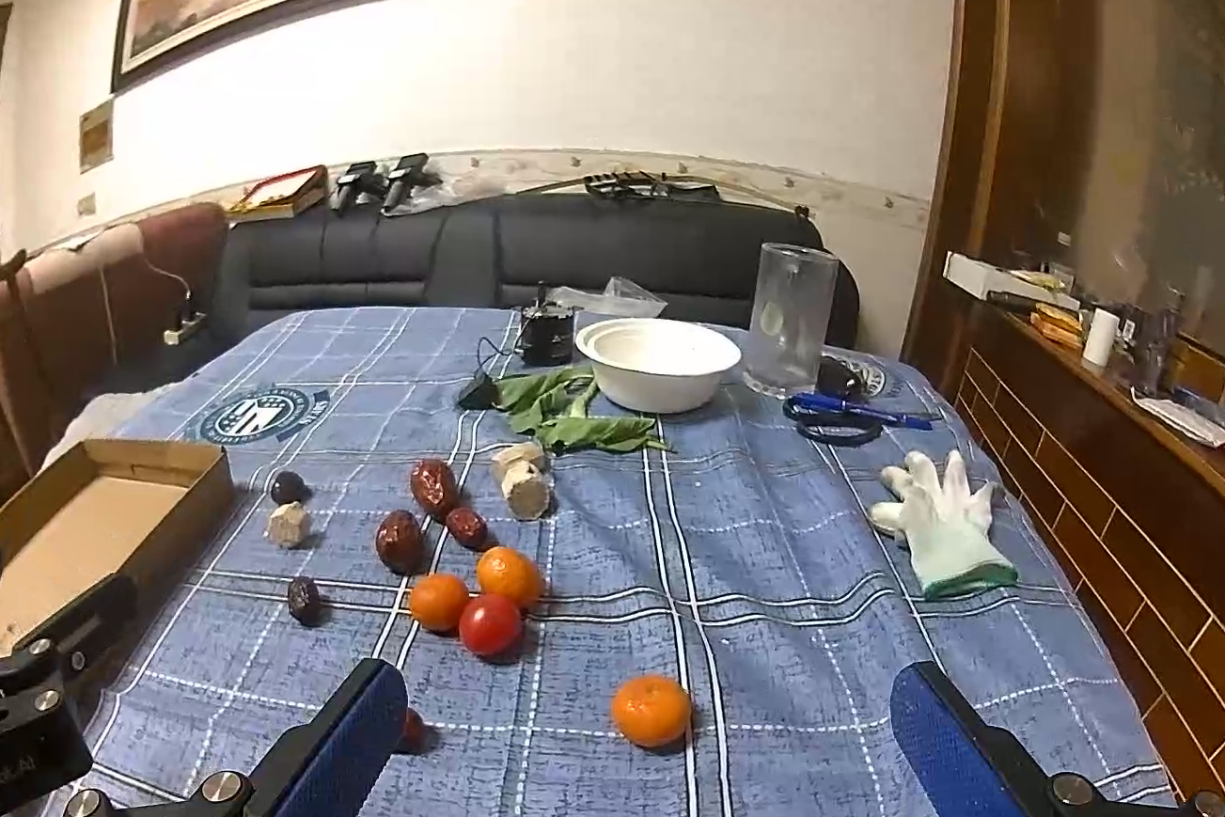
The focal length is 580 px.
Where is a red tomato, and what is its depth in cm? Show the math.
Position in the image: (490, 625)
Opposite edges: (468, 603), (512, 647)
Size in pixels = √((512 - 468)² + (647 - 603)²) = 62 px
True size ≈ 2.9 cm
Distance = focal length · true size / size in pixels = 580 · 2.9 / 62 = 27.1 cm
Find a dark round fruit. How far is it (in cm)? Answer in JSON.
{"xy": [302, 591], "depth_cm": 26.5}
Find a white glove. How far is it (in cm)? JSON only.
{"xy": [939, 519], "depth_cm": 35.0}
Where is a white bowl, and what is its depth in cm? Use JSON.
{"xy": [683, 379], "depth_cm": 46.1}
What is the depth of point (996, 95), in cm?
78.7
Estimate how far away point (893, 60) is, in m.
1.141
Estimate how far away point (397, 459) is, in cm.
40.7
